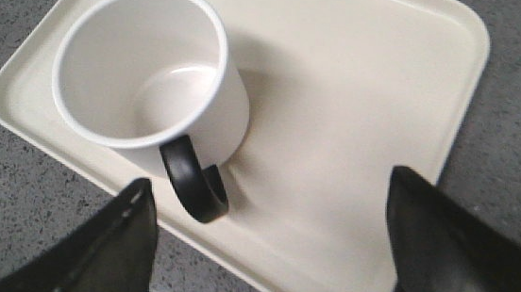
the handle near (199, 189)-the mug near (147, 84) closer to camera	The handle.
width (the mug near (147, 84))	11.8 cm.
